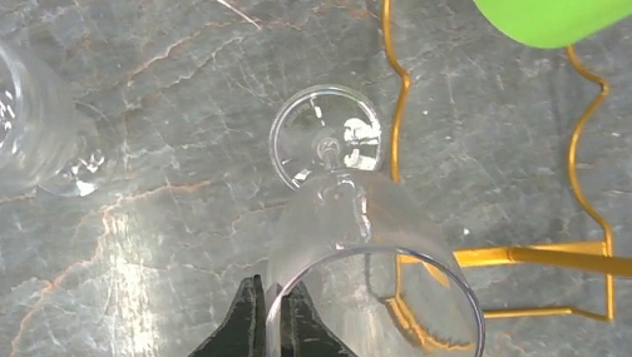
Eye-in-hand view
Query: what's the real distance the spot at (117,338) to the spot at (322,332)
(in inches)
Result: About 12.5 inches.
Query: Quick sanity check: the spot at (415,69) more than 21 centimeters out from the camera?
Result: yes
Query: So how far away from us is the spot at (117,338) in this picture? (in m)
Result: Approximately 0.372 meters.
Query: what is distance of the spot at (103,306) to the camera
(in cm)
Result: Close to 37.2 centimeters.
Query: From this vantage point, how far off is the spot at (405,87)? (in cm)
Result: I'd estimate 42.1 centimeters.
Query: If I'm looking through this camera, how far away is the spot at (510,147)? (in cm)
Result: About 43.7 centimeters.
